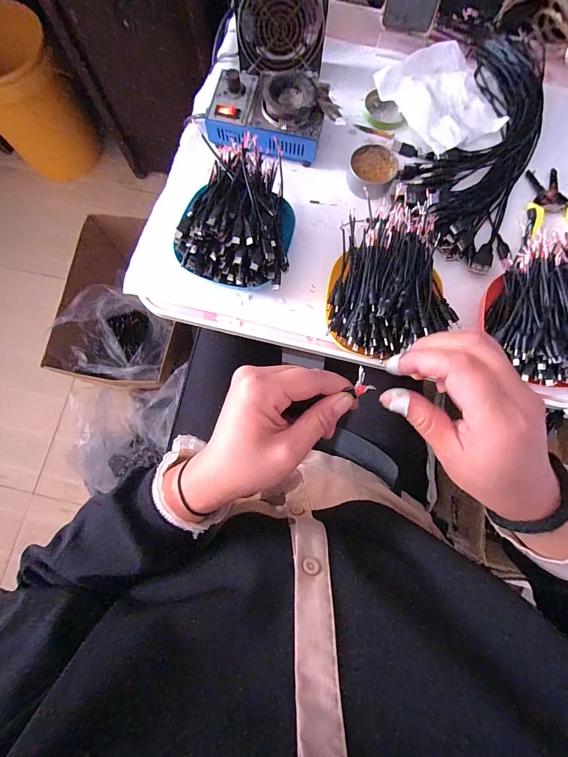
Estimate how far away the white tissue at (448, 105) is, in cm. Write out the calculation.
Edges: (409, 55), (469, 145)
Actual size ≈ 15.6 cm
Size in the image = √((469 − 409)² + (145 − 55)²) = 108 px
Focal length ≈ 320 px
Distance from the camera = focal length × actual size / size in the image = 320 × 15.6 / 108 = 46.2 cm
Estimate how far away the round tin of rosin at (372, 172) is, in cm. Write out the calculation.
Edges: (372, 143), (372, 200)
Actual size ≈ 7.7 cm
Size in the image = 200 − 143 = 57 px
Distance from the camera = focal length × actual size / size in the image = 320 × 7.7 / 57 = 43.2 cm
